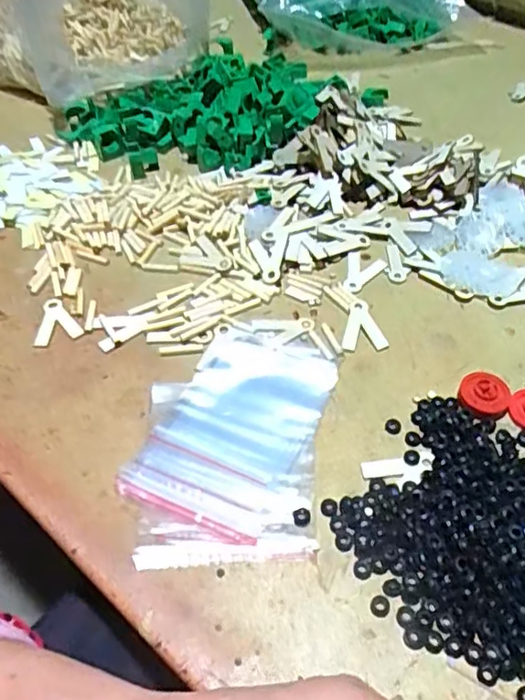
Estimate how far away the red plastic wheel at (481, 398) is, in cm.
37.7
